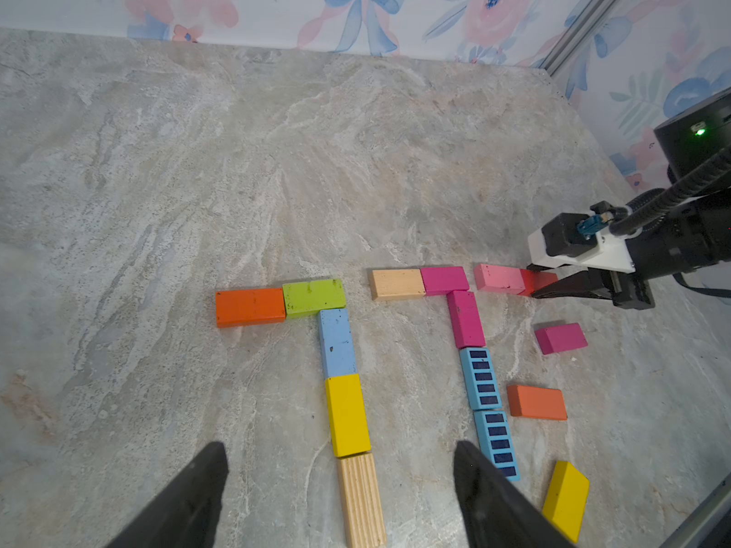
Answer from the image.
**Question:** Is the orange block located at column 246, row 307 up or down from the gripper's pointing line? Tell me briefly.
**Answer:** You'd move down.

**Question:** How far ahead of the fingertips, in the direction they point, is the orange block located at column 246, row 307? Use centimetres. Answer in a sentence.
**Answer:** Measured along the approach axis, the fingertips are short of the orange block located at column 246, row 307 by 17.8cm.

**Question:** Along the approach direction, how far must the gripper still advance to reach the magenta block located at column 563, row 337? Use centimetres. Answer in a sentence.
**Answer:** Moving straight along its axis, the tool tip reaches the level of the magenta block located at column 563, row 337 after 23.7cm.

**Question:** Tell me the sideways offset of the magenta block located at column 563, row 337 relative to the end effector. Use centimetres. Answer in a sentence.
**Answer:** Laterally, the magenta block located at column 563, row 337 lies away from the gripper tips by 26.7cm right.

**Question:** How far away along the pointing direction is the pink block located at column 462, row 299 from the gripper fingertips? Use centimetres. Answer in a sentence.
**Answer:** The remaining forward travel before the fingers are even with the pink block located at column 462, row 299 is 24.1cm.

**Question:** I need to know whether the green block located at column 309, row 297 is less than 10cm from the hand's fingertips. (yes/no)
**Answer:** no

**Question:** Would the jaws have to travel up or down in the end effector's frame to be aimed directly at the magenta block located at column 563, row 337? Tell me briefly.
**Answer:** The gripper should go down.

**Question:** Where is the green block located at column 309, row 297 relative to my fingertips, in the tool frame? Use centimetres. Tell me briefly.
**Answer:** It's 3.1cm left, 6.4cm down and 19.9cm forward.

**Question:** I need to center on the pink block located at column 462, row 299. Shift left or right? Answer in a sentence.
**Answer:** The pink block located at column 462, row 299 lies to the gripper's right.

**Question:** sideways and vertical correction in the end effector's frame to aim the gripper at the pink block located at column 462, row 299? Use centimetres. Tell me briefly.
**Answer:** Move the gripper 13.9cm right and 9.0cm down.

